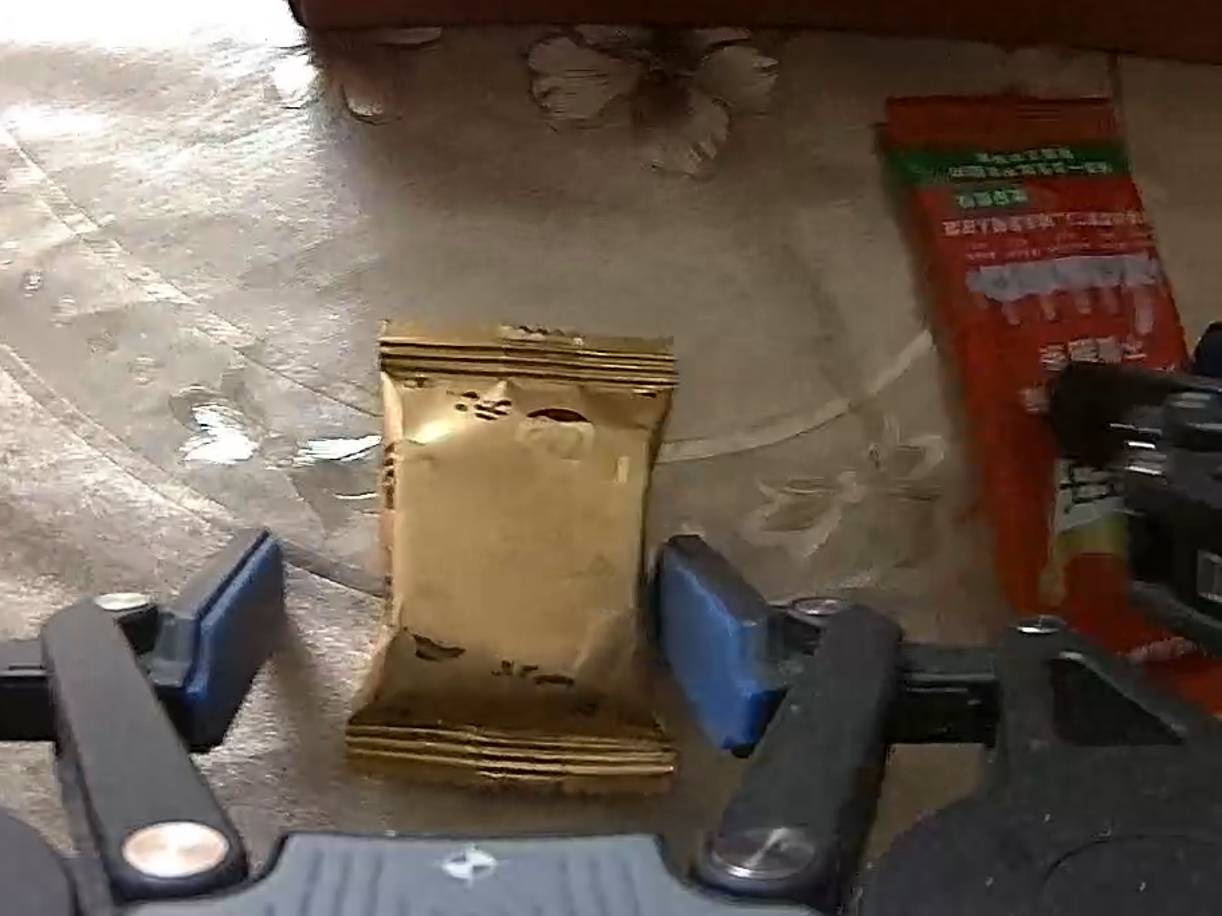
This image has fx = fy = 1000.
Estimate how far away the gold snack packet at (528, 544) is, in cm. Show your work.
Real size ~ 6.8 cm
Opposite edges: (508, 786), (547, 330)
Apparent size = sqrt((547 - 508)**2 + (786 - 330)**2) = 458 px
Depth = focal length * real size / apparent size = 1000 * 6.8 / 458 = 14.8 cm
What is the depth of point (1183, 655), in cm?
13.9
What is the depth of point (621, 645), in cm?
13.5
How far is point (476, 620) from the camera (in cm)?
13.6
